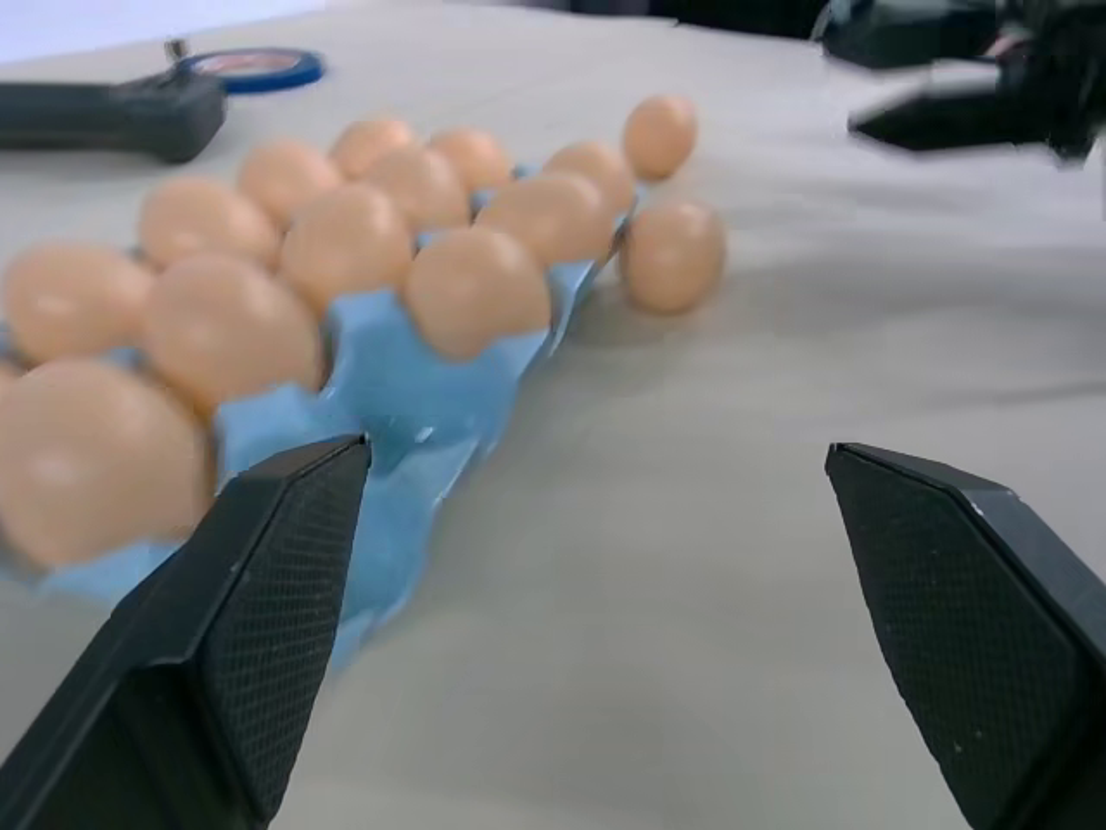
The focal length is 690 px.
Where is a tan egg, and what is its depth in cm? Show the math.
Pixel: (106, 459)
Edge pixels: (106, 362), (106, 552)
Span in pixels = 552 - 362 = 190 px
True span ≈ 4.1 cm
Depth = focal length * true span / span in pixels = 690 * 4.1 / 190 = 14.9 cm
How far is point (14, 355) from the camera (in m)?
0.17
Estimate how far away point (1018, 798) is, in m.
0.06
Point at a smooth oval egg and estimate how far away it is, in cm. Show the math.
Pixel: (232, 336)
Edge pixels: (145, 351), (306, 309)
Span in pixels = sqrt((306 - 145)^2 + (351 - 309)^2) = 166 px
True span ≈ 3.9 cm
Depth = focal length * true span / span in pixels = 690 * 3.9 / 166 = 16.2 cm
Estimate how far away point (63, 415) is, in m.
0.14
